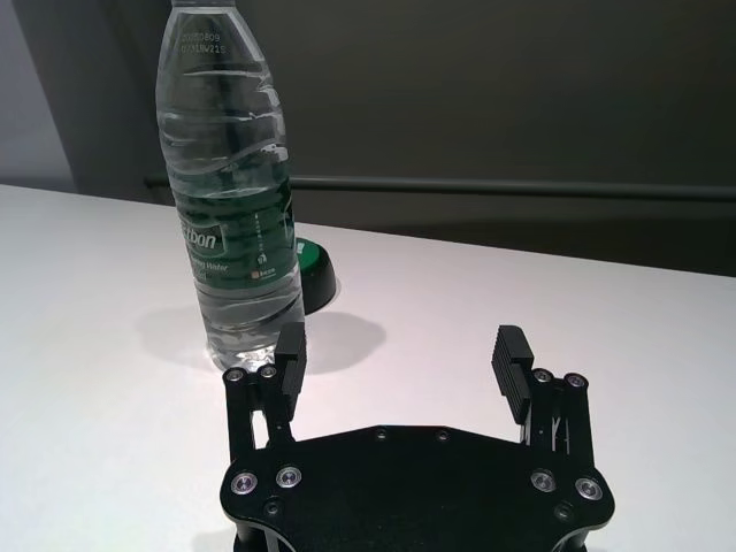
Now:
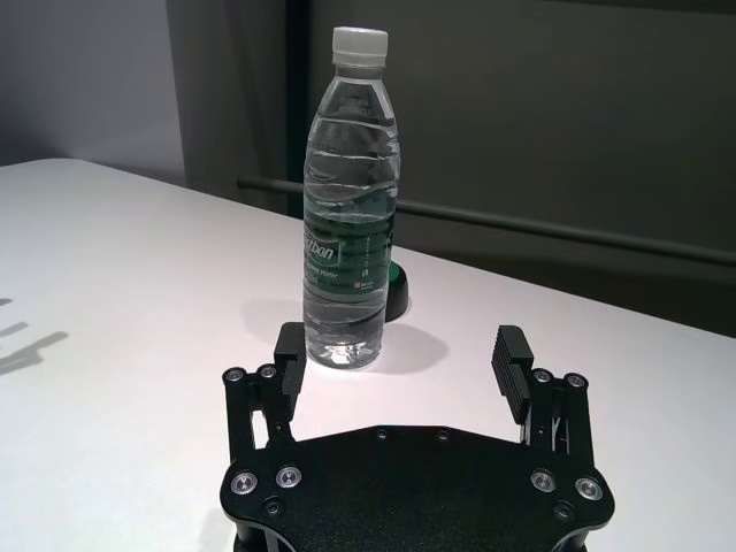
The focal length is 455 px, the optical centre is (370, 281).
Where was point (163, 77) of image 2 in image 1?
[21, 68]
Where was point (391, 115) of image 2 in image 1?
[260, 58]
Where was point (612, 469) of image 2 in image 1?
hidden
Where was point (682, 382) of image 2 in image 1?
[644, 326]
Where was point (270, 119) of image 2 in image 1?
hidden
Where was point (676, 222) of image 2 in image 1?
[612, 162]
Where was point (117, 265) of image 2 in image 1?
out of view
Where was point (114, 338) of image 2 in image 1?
out of view
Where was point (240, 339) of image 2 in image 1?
[136, 362]
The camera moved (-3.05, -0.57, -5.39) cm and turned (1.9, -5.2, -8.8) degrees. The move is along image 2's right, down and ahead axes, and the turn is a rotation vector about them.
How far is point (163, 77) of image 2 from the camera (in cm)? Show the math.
Same point in image 1: (21, 68)
Lens distortion: small
Without the rotation = (21, 68) rotated by (-1.9, 5.2, 8.8) degrees = (119, 54)
Parallax in x = 119 − 163 = -44 px
Pixels from centre = 119 − 370 = -251 px
Depth = (focal length × move right − pixels from centre × move ahead) ÷ parallax = (455 × (-3.05) − (-251) × (-5.39)) ÷ (-44) = (-1387.75 − 1352.89) ÷ (-44) = -2740.64 ÷ (-44) = 62.3 cm
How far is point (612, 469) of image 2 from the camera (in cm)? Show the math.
Same point in image 1: hidden, so can't triangulate
Depth by eye ≈ 27.7 cm
